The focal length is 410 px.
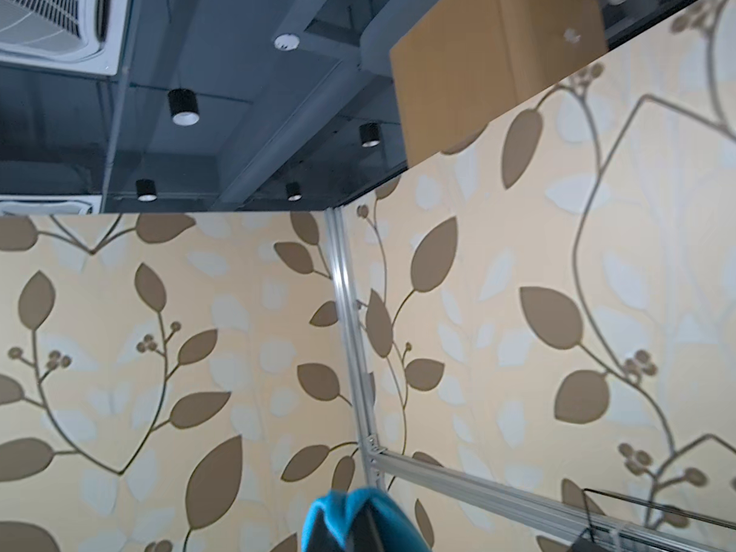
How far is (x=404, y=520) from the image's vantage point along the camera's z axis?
3.50 inches

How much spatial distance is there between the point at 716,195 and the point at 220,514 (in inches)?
32.65

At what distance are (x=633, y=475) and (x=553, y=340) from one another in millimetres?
172

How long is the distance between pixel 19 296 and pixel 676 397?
896 mm

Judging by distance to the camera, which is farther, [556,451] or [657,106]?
[556,451]

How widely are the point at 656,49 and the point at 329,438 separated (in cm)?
79.1

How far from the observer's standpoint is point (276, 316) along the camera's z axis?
0.85 meters

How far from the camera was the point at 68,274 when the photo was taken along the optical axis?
64.0 cm

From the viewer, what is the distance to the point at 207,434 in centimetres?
72.6

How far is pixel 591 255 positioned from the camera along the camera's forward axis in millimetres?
530

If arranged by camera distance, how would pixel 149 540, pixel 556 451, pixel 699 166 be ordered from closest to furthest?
pixel 699 166 < pixel 556 451 < pixel 149 540

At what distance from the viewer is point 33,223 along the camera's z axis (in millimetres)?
623

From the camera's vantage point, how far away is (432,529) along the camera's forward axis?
0.79 m

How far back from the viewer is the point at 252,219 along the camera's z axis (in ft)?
2.79

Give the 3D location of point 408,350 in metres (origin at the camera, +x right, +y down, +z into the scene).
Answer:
(0.077, 0.138, 0.807)

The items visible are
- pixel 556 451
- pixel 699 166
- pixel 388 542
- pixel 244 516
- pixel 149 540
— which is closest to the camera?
pixel 388 542

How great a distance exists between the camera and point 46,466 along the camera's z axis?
583 millimetres

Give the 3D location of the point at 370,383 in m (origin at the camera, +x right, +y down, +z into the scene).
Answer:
(0.003, 0.226, 0.910)

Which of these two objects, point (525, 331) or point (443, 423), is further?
point (443, 423)

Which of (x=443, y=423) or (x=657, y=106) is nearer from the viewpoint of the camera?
(x=657, y=106)

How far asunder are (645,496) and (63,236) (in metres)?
0.90

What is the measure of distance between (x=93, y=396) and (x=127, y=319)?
127mm

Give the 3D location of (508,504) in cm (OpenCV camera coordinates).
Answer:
(21.6, 33.4, 64.5)
